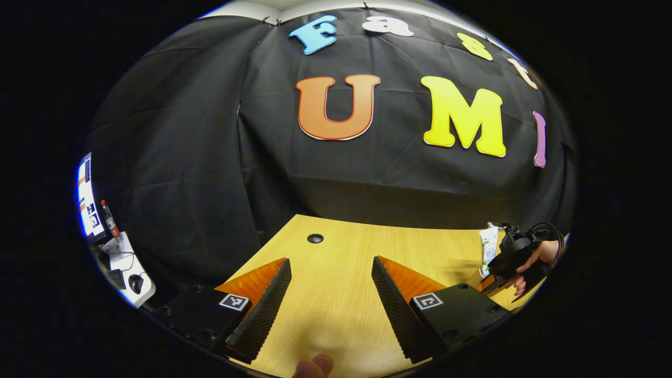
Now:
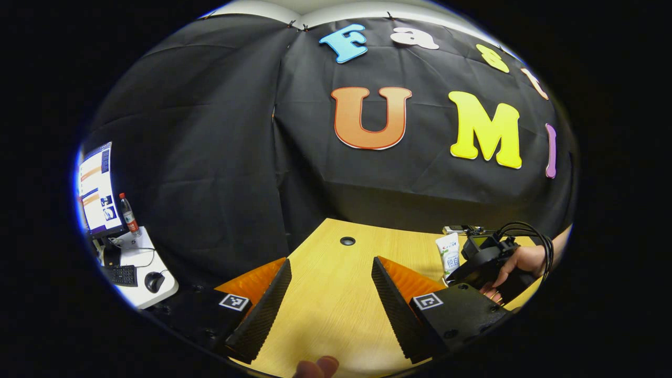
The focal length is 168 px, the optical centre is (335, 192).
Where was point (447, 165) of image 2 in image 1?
[420, 153]
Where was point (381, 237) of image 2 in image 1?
[352, 233]
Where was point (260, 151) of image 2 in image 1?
[225, 148]
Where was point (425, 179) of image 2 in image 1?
[396, 169]
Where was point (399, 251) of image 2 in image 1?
[371, 247]
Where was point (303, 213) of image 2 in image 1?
[271, 210]
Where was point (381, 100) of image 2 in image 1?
[347, 88]
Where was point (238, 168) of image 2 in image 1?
[203, 167]
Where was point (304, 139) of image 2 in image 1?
[267, 134]
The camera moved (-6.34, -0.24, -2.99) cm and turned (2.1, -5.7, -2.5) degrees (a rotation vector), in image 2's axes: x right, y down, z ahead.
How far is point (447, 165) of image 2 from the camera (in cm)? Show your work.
In image 1: (420, 153)
Lens distortion: too large to triangulate
Depth by eye ≈ 50.2 cm
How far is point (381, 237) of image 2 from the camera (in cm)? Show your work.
In image 1: (352, 233)
Lens distortion: too large to triangulate
Depth by eye ≈ 58.7 cm
